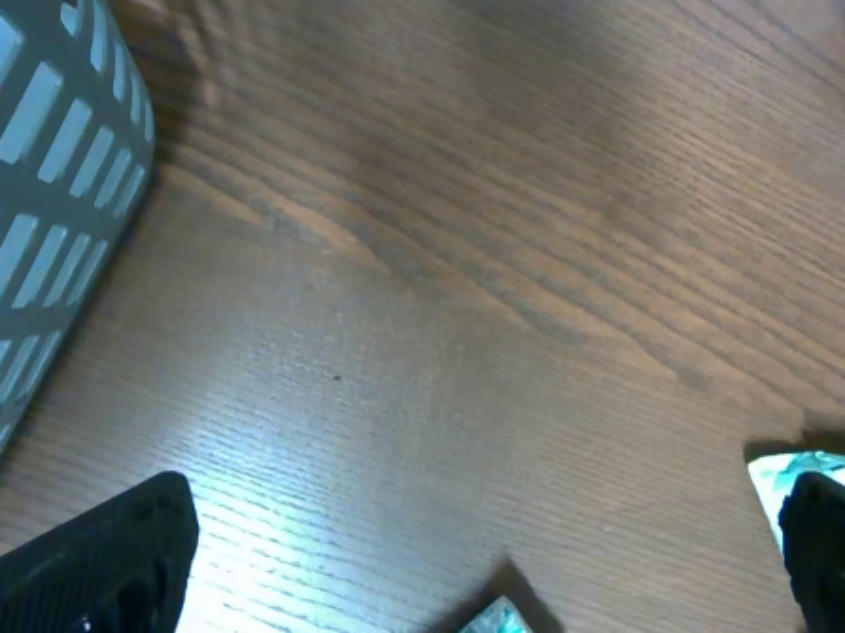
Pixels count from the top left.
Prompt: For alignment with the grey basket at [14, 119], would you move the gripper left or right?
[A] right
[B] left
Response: B

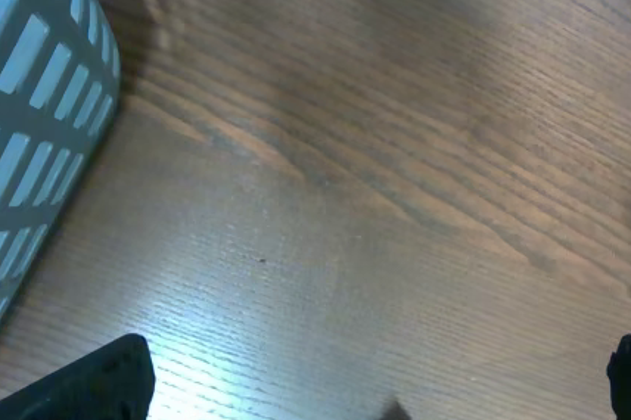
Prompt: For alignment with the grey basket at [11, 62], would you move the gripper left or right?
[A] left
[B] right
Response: A

